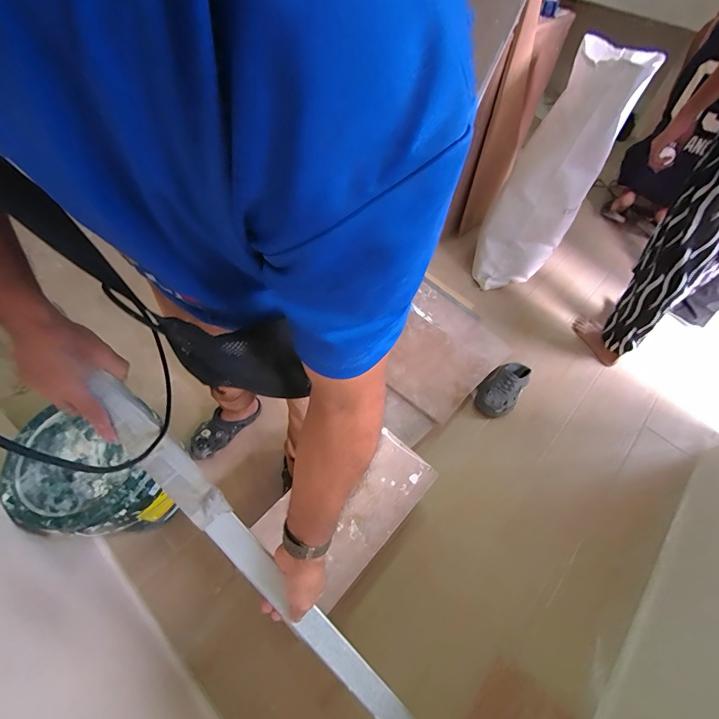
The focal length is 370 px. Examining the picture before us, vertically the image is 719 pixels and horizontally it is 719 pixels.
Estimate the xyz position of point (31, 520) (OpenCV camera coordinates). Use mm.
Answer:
(-658, 322, 737)

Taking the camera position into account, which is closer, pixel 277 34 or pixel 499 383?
pixel 277 34

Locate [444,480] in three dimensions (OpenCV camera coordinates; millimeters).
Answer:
(281, 398, 1212)

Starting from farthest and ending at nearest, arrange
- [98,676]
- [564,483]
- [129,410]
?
1. [564,483]
2. [98,676]
3. [129,410]

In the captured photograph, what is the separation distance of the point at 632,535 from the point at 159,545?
138.6cm

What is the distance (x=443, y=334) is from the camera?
1.379m

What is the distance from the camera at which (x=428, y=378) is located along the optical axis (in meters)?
1.257

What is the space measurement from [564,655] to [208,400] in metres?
1.230

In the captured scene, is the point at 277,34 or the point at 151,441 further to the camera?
the point at 151,441

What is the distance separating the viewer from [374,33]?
10.4 centimetres

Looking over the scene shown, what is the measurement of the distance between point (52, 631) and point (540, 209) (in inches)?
70.04

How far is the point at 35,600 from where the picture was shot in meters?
0.628

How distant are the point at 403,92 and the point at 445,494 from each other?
1217 millimetres

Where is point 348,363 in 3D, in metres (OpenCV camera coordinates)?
(-0.008, 0.003, 0.250)

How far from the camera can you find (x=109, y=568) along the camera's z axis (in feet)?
3.087

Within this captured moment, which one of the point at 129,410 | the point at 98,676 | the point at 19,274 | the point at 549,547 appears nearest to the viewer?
the point at 19,274

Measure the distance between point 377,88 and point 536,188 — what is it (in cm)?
159.3

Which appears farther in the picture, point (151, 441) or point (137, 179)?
point (151, 441)

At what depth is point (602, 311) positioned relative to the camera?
1657 millimetres

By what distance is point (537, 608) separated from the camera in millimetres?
986

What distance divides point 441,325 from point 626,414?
0.762 meters

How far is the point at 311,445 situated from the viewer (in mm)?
365

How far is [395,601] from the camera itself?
97.5cm
